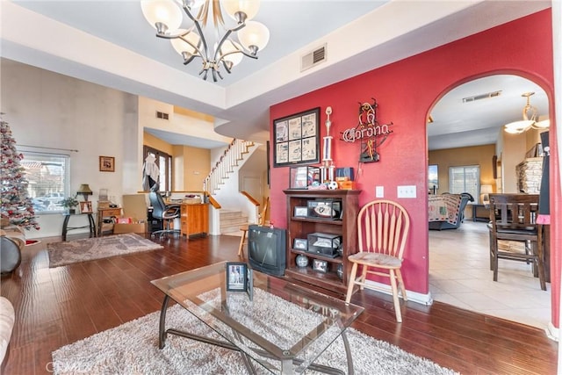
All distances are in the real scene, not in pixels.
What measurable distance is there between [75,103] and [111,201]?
275cm

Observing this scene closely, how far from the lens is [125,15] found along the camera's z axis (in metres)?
2.22

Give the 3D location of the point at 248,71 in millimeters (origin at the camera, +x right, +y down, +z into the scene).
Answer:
(-469, -1697, 3242)

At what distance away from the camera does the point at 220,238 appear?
5.20m

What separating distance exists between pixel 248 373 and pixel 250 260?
2.04 metres

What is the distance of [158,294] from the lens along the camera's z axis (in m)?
2.38

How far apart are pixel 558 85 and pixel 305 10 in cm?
199

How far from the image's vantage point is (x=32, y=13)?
7.22 ft

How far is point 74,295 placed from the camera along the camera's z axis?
7.80 feet

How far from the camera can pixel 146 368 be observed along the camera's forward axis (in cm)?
139

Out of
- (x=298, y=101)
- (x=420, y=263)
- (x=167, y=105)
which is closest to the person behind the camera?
(x=420, y=263)

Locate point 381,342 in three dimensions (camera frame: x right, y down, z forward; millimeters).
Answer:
(739, 1136, 1627)

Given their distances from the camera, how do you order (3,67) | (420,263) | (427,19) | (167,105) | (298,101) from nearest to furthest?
(427,19)
(420,263)
(298,101)
(3,67)
(167,105)

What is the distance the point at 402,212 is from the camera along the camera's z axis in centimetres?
230

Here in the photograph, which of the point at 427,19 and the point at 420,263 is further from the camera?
the point at 420,263

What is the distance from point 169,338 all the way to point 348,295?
1.60 m

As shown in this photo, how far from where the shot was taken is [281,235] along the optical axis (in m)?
2.98

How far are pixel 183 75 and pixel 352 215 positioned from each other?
122 inches

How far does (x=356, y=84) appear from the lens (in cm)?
274

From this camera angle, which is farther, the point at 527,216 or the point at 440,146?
the point at 440,146

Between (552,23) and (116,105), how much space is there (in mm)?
8632

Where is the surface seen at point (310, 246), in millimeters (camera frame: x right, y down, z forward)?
(372, 743, 2797)

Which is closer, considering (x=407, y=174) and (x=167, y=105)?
(x=407, y=174)
